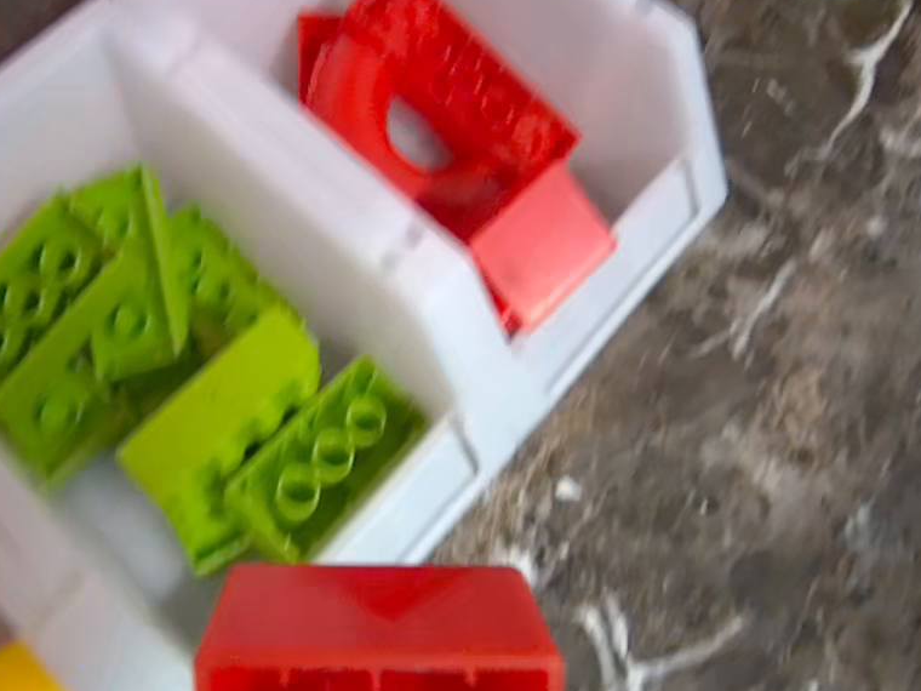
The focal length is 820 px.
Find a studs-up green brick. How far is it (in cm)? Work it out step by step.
Location: (181, 456)
Edges: (165, 514), (319, 366)
Size in the image = sqrt((319 - 165)**2 + (514 - 366)**2) = 214 px
Real size ~ 6.0 cm
Distance = focal length * real size / size in the image = 820 * 6.0 / 214 = 23.0 cm
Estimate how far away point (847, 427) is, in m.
0.298
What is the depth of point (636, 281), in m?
0.277
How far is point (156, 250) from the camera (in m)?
0.269
